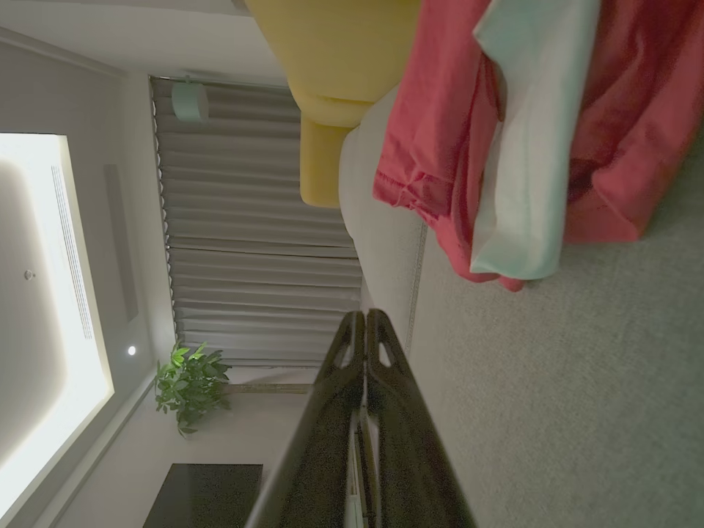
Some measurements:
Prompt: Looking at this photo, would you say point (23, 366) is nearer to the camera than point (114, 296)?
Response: Yes.

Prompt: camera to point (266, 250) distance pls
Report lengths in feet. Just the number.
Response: 12.5

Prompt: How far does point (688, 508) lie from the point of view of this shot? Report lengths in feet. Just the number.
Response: 0.3

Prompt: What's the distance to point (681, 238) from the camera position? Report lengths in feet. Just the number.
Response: 0.4

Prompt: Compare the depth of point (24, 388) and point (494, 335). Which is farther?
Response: point (24, 388)

